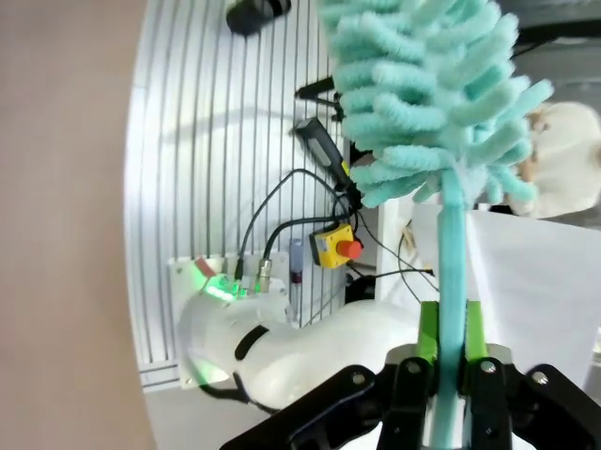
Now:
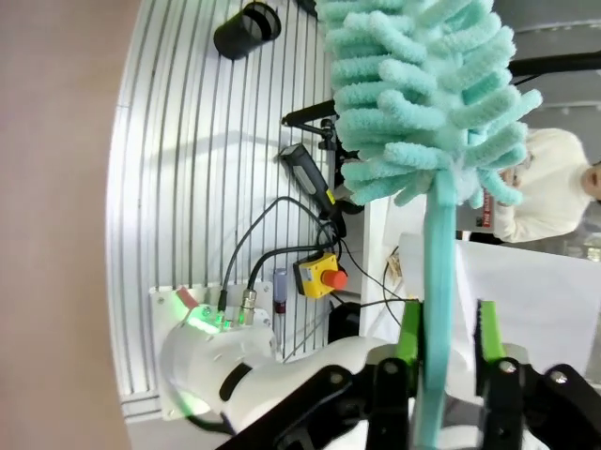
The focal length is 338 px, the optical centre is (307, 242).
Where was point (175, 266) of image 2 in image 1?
[193, 237]
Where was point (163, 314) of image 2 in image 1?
[182, 284]
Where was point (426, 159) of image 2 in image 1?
moved
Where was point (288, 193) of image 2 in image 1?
[304, 165]
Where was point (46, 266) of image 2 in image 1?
[68, 239]
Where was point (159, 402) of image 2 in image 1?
[177, 371]
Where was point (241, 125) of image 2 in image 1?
[256, 100]
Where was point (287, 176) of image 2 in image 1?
[303, 149]
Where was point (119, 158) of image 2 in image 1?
[137, 135]
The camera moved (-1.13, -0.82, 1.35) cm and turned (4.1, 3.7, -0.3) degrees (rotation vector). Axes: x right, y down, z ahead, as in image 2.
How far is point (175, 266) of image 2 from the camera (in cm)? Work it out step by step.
Match in image 1: (193, 237)
Lens distortion: too large to triangulate
Depth ~ 48.5 cm
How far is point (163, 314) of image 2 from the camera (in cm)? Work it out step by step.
Match in image 1: (182, 284)
Lens distortion: too large to triangulate
Depth ~ 46.1 cm
